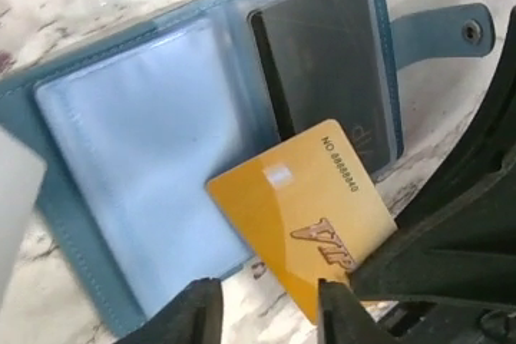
- width check, the yellow card at (304, 202) vs 7.7 cm: is it wider
A) No
B) Yes
- A
